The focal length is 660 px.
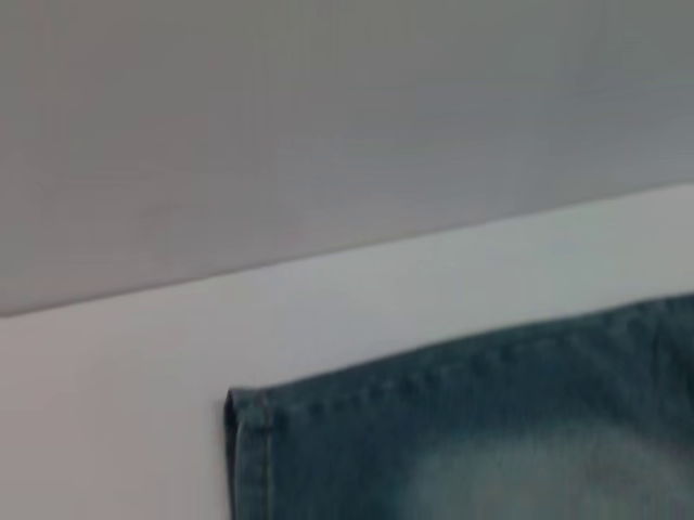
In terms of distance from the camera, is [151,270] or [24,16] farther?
[151,270]

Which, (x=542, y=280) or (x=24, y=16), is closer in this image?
(x=24, y=16)

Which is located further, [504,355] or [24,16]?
[504,355]

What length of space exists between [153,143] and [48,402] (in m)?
0.158

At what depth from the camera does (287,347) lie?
39.1 centimetres

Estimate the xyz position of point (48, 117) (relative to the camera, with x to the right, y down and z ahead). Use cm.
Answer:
(-13.5, -6.7, 30.9)

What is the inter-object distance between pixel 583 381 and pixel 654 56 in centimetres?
19.6

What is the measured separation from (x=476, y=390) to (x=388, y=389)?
0.155 feet

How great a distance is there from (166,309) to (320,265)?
0.337 feet

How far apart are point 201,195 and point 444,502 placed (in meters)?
0.206

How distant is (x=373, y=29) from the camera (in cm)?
32.4

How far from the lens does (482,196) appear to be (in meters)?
0.446

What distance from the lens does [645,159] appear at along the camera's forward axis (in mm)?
466

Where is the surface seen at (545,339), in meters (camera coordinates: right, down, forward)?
(0.119, 0.044, 0.382)

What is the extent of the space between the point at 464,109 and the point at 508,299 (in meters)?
0.122

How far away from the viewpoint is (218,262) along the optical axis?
0.421 metres

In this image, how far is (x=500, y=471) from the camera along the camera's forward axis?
32.5cm

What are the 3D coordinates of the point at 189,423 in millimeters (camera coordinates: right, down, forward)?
(-82, 87, 361)

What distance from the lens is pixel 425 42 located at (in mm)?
339

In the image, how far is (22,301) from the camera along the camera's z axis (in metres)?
0.397

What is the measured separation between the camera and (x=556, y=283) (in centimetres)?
42.8
